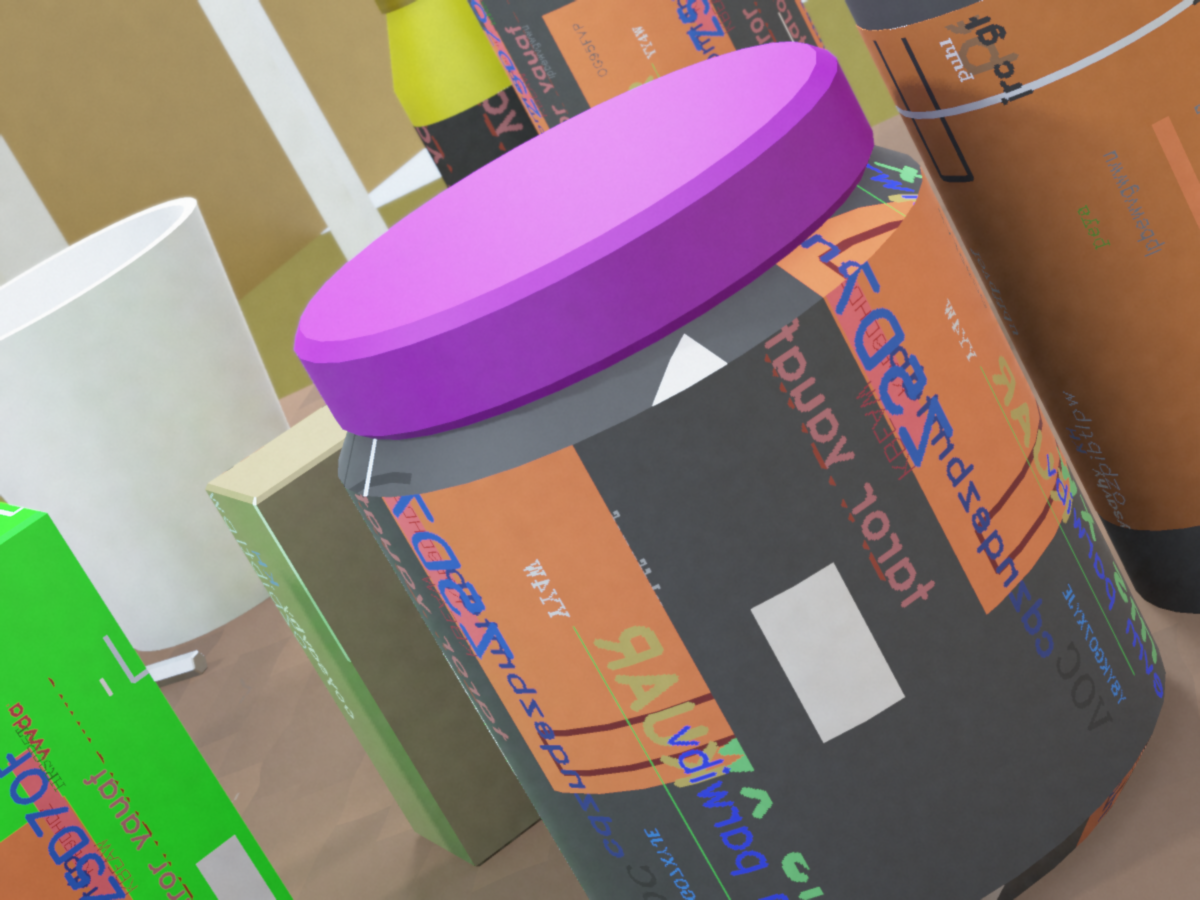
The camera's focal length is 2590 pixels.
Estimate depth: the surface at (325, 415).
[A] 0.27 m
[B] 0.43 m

B

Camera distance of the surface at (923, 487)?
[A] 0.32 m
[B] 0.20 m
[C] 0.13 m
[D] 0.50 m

A

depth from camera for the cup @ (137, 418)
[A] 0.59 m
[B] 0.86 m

A

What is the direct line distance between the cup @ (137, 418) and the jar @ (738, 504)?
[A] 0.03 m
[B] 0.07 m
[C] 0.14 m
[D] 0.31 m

D

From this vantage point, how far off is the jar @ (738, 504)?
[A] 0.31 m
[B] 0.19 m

A

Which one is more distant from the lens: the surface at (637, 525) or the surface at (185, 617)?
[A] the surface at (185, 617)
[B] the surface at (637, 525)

A

